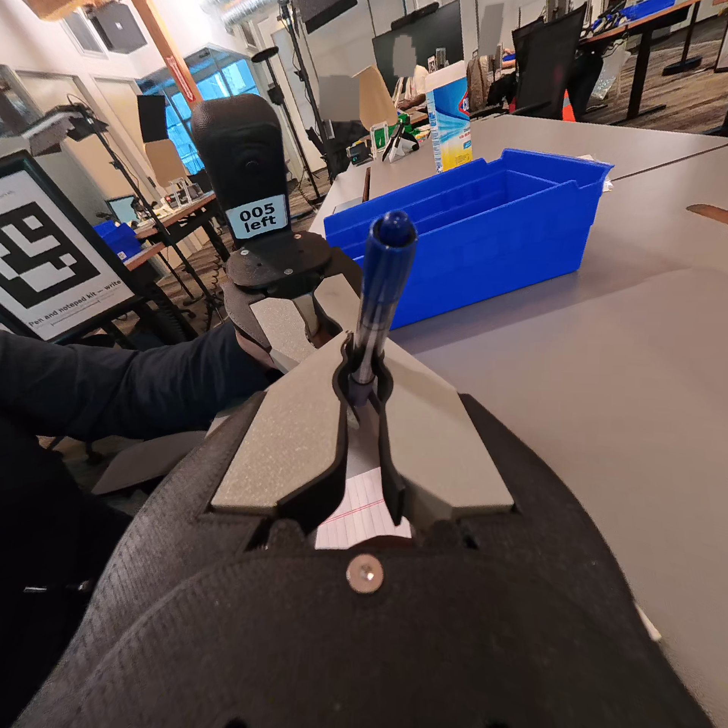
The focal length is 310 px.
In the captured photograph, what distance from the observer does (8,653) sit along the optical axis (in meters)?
0.253

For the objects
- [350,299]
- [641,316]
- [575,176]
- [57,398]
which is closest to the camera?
[350,299]

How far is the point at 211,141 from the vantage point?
15.4 centimetres

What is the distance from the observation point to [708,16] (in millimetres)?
4230

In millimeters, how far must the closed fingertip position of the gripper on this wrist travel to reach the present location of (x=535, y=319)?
235

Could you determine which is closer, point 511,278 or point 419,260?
point 419,260

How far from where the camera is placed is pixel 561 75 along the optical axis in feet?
5.103

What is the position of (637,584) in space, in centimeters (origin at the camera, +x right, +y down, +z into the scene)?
(13.2, 10.7, 14.7)

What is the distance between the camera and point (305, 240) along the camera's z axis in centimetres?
22.6

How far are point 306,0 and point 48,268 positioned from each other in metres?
1.311

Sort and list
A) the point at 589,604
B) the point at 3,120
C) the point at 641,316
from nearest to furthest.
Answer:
the point at 589,604 < the point at 641,316 < the point at 3,120

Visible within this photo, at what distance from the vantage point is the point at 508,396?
0.250 metres

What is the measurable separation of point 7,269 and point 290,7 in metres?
1.385

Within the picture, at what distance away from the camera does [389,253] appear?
2.57 inches

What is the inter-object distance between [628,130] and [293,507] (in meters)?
0.960

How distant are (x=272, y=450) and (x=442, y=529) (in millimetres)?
43

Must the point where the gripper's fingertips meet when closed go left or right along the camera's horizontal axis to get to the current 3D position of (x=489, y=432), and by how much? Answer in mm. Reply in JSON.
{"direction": "right", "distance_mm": 34}

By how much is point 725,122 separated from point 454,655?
1.121m

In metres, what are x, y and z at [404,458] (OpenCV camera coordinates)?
(0.010, 0.023, 0.074)

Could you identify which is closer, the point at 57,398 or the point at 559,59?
the point at 57,398

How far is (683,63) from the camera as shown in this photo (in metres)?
3.690

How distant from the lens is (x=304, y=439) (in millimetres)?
79

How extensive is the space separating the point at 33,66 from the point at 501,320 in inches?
234.91

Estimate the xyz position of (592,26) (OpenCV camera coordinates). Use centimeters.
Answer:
(232.8, -344.0, 311.2)

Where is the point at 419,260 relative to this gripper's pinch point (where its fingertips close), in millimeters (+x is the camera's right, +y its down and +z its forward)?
(57, -90, 156)

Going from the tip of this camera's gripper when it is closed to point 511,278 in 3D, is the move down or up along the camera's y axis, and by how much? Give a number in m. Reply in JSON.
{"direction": "up", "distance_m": 0.081}

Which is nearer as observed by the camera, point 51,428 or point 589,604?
point 589,604
